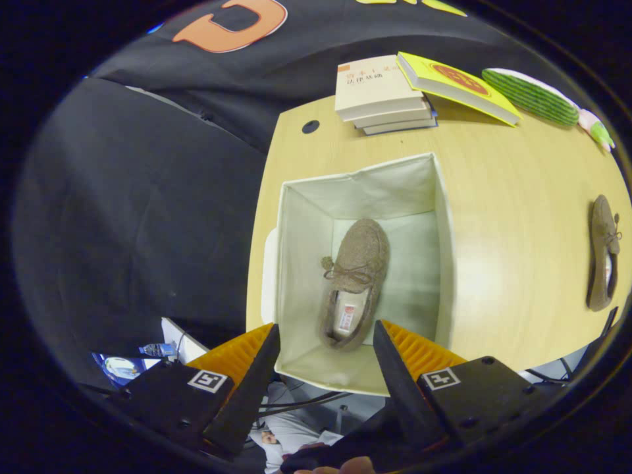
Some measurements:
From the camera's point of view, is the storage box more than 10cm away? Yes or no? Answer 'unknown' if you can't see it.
Yes
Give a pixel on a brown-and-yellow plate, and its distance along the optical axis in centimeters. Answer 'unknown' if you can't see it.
unknown
